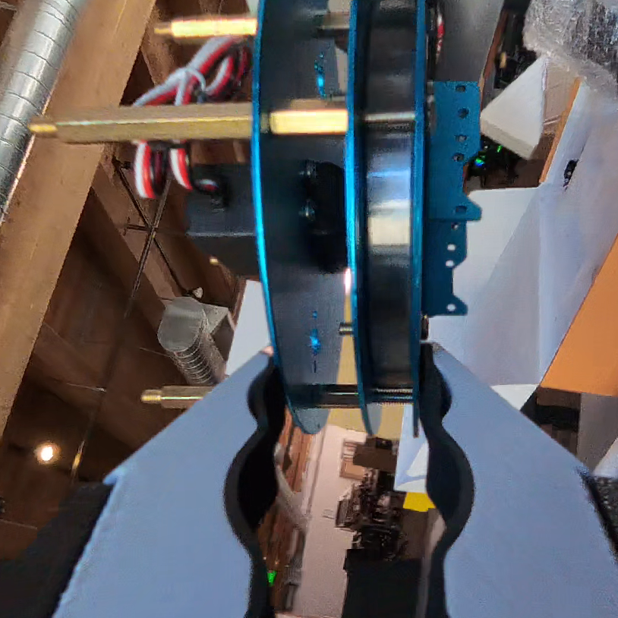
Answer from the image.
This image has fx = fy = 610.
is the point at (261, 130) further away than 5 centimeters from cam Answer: Yes
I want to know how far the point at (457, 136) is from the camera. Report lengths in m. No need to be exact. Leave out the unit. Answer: 0.13
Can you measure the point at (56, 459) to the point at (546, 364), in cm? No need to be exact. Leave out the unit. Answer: 465
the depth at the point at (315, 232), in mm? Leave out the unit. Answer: 140
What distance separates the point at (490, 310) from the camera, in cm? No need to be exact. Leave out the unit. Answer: 89
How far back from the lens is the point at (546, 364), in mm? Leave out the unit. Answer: 625
